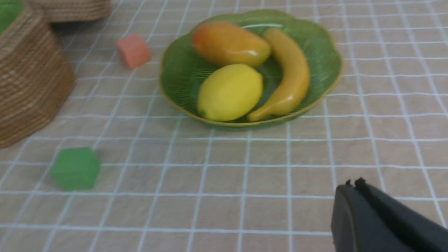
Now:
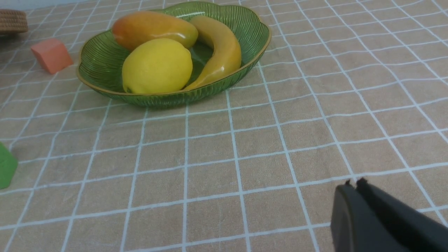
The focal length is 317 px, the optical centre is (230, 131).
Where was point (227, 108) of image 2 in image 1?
[287, 139]
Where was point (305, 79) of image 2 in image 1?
[367, 119]
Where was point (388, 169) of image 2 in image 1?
hidden
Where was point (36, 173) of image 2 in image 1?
[118, 177]
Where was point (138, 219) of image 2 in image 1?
[200, 240]
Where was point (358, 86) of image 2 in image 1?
[417, 136]
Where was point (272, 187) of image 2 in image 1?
[319, 234]
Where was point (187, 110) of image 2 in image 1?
[250, 134]
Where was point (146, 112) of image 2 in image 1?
[212, 130]
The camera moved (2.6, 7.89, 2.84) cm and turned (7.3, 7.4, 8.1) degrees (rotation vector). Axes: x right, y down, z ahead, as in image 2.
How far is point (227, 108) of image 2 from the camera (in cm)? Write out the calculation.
In image 1: (287, 139)
Lens distortion: small
Corrected for the turn = (287, 139) rotated by (-7.3, -7.4, -8.1) degrees = (249, 174)
Disparity in y = 174 − 108 = 66 px
Pixels from centre = 174 − 131 = 43 px
Depth = (focal length × move down − pixels from centre × move ahead) ÷ disparity = (317 × 7.89 − 43 × 2.84) ÷ 66 = (2501.13 − 122.12) ÷ 66 = 2379.01 ÷ 66 = 36.0 cm
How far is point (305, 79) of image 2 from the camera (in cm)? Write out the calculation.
In image 1: (367, 119)
Lens distortion: small
Corrected for the turn = (367, 119) rotated by (-7.3, -7.4, -8.1) degrees = (321, 143)
Disparity in y = 143 − 79 = 64 px
Pixels from centre = 143 − 131 = 12 px
Depth = (focal length × move down − pixels from centre × move ahead) ÷ disparity = (317 × 7.89 − 12 × 2.84) ÷ 64 = (2501.13 − 34.08) ÷ 64 = 2467.05 ÷ 64 = 38.5 cm
